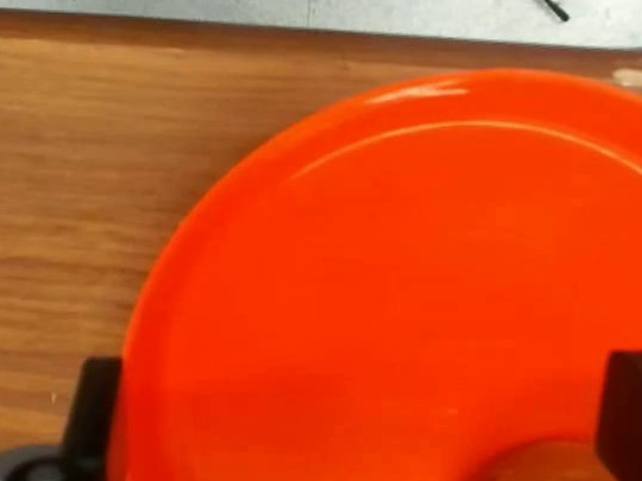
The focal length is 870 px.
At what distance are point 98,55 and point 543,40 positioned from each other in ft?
2.650

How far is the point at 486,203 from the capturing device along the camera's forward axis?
0.240 m

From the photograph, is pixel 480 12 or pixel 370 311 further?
pixel 480 12

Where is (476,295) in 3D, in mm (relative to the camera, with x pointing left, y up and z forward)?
(-42, -15, 245)

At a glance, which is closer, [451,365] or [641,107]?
[641,107]

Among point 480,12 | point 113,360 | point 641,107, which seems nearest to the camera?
point 113,360

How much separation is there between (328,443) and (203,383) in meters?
0.040

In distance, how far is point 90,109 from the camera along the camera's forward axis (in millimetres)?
233

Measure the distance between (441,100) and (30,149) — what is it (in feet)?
0.362

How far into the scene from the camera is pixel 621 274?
0.245 metres

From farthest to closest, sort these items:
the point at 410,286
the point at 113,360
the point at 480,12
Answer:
the point at 480,12 > the point at 410,286 > the point at 113,360

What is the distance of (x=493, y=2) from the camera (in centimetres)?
96.0

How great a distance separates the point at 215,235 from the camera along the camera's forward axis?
236mm

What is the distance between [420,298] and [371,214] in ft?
0.090

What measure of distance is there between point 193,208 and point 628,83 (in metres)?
0.117

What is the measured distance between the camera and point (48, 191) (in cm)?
23.6

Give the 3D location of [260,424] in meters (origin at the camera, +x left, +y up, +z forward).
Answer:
(0.017, -0.053, 0.249)

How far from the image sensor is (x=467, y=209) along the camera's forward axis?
0.789ft

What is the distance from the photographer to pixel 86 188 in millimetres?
236

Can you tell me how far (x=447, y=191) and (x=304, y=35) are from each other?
0.186 feet

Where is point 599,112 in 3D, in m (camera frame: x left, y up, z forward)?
(-0.068, 0.031, 0.228)

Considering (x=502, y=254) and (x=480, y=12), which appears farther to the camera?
(x=480, y=12)

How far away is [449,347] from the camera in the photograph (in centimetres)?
24.8
